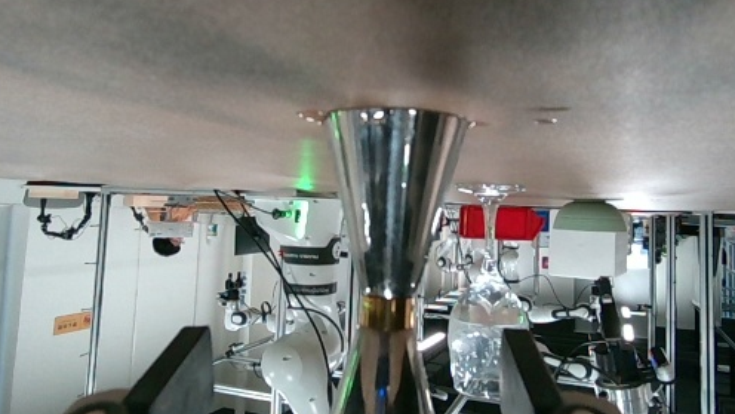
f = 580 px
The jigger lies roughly 6 centimeters from the fingertips.
